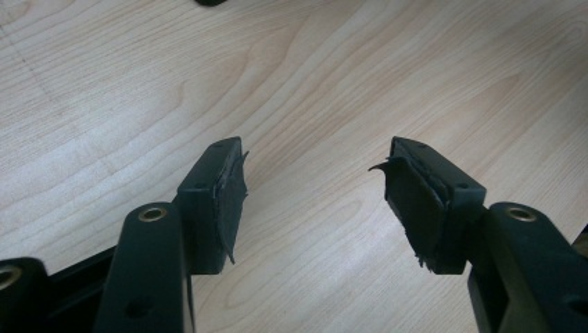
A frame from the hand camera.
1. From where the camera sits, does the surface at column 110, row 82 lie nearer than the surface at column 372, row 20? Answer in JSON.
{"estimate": true}
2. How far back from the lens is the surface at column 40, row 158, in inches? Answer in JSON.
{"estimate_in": 6.6}
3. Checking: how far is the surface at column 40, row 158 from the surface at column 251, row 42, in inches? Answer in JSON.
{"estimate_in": 5.8}
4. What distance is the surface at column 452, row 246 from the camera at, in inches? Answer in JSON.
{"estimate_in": 3.2}
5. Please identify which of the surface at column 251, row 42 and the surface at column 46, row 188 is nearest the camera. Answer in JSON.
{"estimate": "surface at column 46, row 188"}
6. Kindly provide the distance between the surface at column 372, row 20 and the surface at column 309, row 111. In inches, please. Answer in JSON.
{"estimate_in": 4.0}
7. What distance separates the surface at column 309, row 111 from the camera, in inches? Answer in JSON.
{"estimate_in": 8.3}
